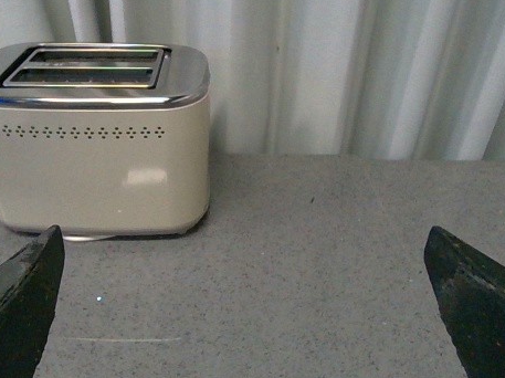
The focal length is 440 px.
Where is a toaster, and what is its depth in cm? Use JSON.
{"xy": [94, 146], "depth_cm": 42.5}
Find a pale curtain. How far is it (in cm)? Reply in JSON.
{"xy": [343, 1], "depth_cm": 54.8}
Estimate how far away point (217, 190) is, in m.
0.579
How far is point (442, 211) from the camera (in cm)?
54.0
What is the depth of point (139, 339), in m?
0.389
